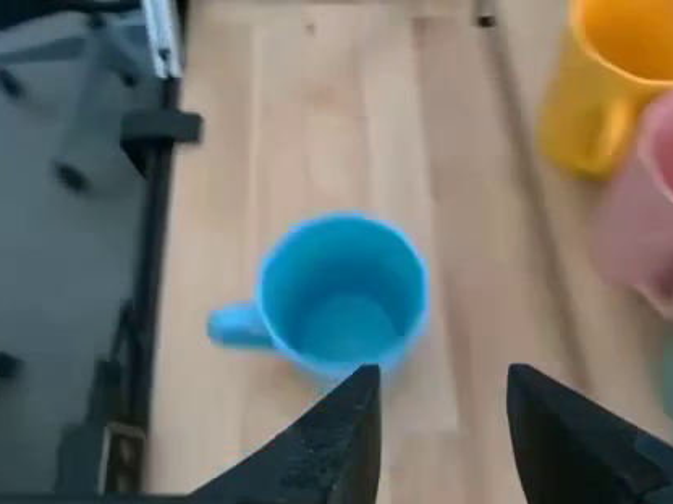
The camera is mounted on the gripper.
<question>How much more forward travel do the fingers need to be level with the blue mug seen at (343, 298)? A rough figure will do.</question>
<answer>23 centimeters</answer>
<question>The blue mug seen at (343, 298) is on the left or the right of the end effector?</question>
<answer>left</answer>
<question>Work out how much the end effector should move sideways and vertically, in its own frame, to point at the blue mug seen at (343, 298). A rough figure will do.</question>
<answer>left by 5 centimeters and down by 7 centimeters</answer>
